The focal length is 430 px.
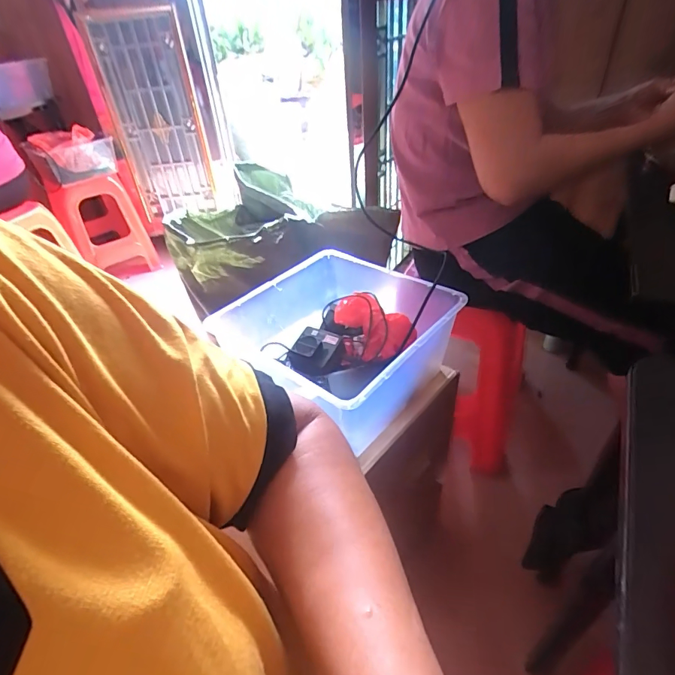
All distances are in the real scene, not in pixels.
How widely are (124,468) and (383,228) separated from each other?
1051 millimetres

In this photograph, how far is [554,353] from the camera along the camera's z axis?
1422 mm

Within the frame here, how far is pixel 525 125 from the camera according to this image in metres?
0.714

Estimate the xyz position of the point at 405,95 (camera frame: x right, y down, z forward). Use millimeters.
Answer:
(106, -378, 676)

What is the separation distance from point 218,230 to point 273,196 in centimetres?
20.3

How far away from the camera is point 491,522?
110.1 cm

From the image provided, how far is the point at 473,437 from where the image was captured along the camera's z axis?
3.540ft

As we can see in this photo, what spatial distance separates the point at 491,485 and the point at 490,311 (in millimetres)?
490

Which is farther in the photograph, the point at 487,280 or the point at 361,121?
the point at 361,121

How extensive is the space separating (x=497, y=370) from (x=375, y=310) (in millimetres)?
397

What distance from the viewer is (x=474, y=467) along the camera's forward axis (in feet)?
3.649

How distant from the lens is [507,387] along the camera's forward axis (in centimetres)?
101.2

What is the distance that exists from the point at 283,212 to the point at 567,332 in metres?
0.759

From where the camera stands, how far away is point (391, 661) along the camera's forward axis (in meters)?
0.172

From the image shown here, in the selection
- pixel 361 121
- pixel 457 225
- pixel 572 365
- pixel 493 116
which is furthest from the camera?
pixel 572 365

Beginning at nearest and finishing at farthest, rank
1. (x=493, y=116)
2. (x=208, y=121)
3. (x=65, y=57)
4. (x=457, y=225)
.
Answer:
(x=493, y=116), (x=457, y=225), (x=65, y=57), (x=208, y=121)

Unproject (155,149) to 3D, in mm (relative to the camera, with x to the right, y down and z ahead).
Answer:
(-817, -844, 1954)

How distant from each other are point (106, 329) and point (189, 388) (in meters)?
0.046

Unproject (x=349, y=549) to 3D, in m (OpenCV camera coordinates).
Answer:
(0.006, 0.107, 0.220)

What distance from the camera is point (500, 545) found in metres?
1.087

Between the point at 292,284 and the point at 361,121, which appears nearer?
the point at 292,284

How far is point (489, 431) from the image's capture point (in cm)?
106.8

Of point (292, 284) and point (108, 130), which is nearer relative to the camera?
point (292, 284)
